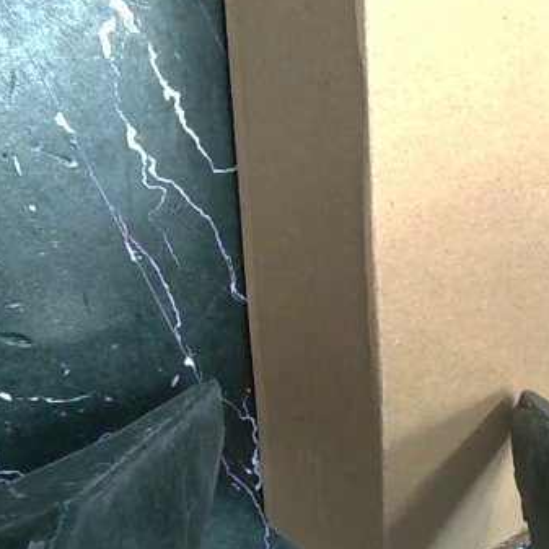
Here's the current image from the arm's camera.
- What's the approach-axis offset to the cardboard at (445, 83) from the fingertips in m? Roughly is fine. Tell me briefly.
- About 0.03 m.
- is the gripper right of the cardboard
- No
